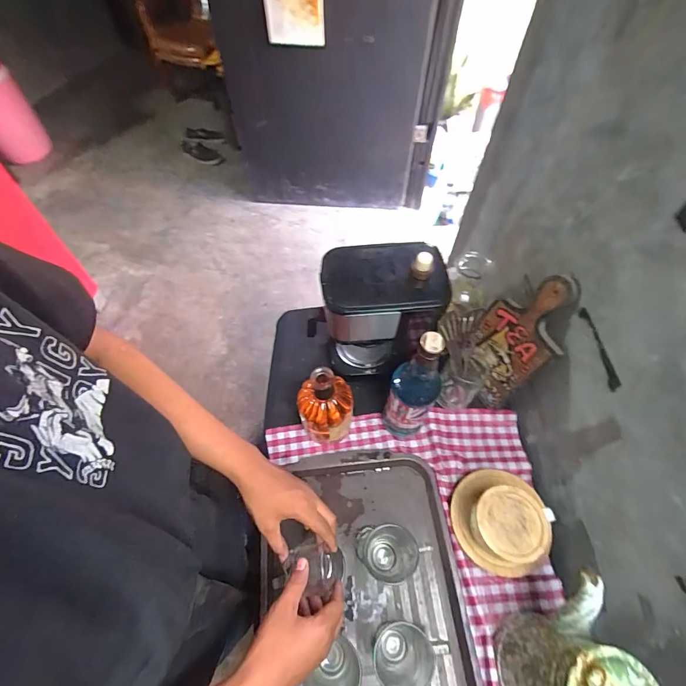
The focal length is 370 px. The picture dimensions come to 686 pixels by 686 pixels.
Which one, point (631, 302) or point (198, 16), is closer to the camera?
point (631, 302)

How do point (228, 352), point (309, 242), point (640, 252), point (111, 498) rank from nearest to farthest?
point (111, 498), point (640, 252), point (228, 352), point (309, 242)

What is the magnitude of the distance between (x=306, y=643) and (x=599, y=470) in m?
0.433

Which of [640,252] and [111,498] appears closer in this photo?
[111,498]

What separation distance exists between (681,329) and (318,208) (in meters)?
2.036

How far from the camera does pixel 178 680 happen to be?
38.1 centimetres

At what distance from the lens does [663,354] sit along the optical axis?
1.345ft

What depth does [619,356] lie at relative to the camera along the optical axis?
47.7 centimetres

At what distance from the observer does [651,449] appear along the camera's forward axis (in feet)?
1.415

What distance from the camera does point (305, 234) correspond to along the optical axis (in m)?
2.048

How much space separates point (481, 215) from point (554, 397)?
0.467 m

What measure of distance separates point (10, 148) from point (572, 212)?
2768mm

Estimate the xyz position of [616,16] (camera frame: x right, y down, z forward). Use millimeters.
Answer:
(345, -412, 467)

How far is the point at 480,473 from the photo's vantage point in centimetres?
64.5

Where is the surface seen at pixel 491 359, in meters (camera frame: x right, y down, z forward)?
(0.280, 0.032, 0.698)

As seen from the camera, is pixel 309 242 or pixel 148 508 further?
pixel 309 242

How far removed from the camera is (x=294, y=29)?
1513 millimetres

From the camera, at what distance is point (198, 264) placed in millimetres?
1936

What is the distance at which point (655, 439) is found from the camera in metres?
0.426

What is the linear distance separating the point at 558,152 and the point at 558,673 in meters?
0.714

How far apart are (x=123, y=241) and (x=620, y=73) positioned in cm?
218.6

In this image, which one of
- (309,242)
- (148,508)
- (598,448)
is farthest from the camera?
(309,242)

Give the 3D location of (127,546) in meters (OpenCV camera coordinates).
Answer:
(-0.157, 0.149, 0.271)
